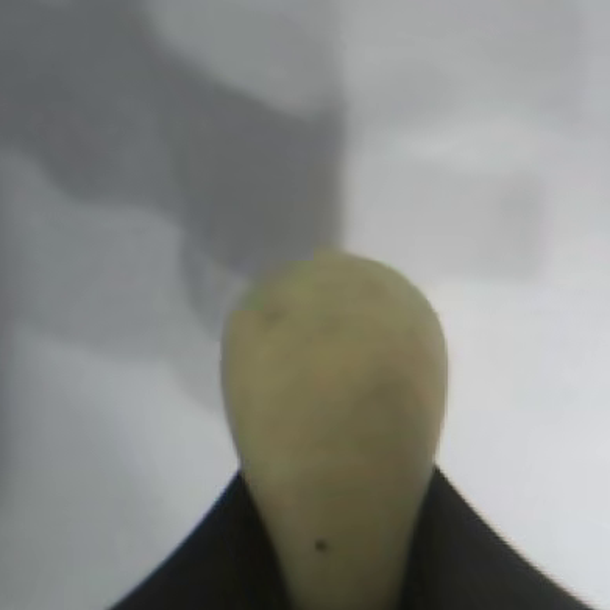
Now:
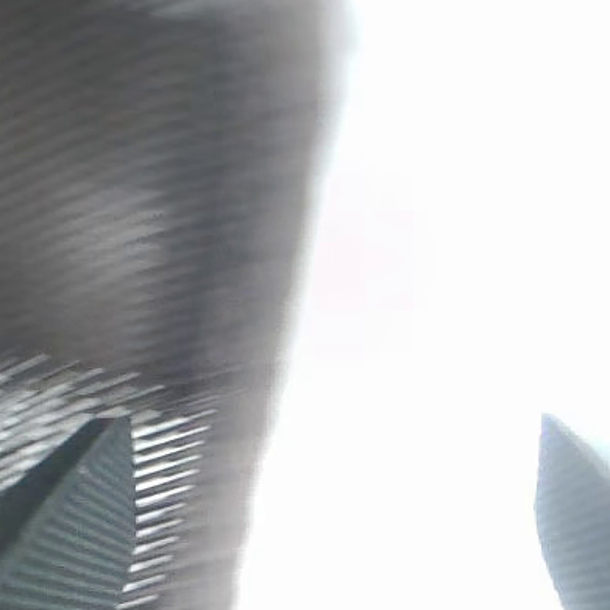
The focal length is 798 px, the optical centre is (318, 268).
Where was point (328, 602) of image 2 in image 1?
out of view
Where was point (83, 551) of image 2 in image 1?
on the gripper
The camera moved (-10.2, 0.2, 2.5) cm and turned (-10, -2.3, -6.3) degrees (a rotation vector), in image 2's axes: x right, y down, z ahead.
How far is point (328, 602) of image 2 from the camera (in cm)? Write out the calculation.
In image 1: out of view, so can't triangulate
Depth by eye ≈ 27.6 cm
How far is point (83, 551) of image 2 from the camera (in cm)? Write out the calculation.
In image 1: it moves with the camera, so can't triangulate
Depth by eye ≈ 10.0 cm
